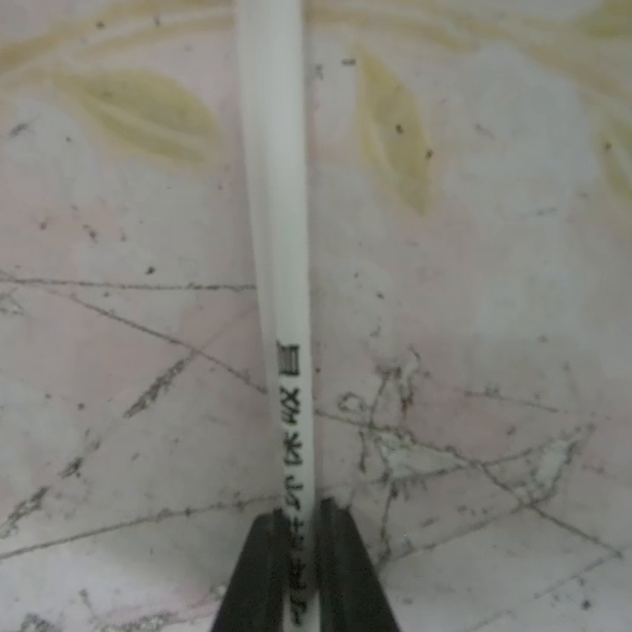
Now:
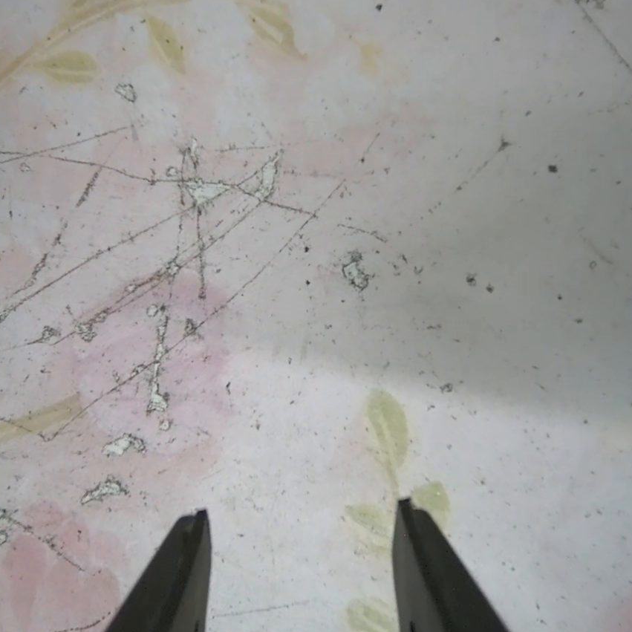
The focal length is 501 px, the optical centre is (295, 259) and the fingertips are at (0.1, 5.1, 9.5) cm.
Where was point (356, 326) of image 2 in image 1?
out of view
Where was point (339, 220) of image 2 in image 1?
out of view
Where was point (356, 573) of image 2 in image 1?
out of view
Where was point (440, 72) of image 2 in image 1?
out of view
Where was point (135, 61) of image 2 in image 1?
[313, 149]
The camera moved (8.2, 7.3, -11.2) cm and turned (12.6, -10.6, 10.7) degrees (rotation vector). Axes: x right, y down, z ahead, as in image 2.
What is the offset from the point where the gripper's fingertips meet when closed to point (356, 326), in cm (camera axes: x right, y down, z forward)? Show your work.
Match in image 1: out of view, so can't triangulate
Depth ≈ 17.8 cm
Right of the camera ≈ 2.2 cm
Down from the camera ≈ 2.2 cm
From the fingertips = (right, down, depth) - fingertips = (2.2, 2.2, 17.8) - (0.1, 5.1, 9.5) = (2.1, -2.9, 8.3) cm
Would the fingertips close on that exact spot? no
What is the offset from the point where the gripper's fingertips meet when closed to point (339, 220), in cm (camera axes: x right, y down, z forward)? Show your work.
Match in image 1: out of view, so can't triangulate
Depth ≈ 18.1 cm
Right of the camera = (x - centre x) * depth / focal length = (339 - 295) * 18.1 / 501 = 1.6 cm
Down from the camera = (y - centre y) * depth / focal length = (220 - 259) * 18.1 / 501 = -1.4 cm
From the fingertips = (right, down, depth) - fingertips = (1.6, -1.4, 18.1) - (0.1, 5.1, 9.5) = (1.5, -6.5, 8.6) cm
Would the fingertips close on that exact spot? no
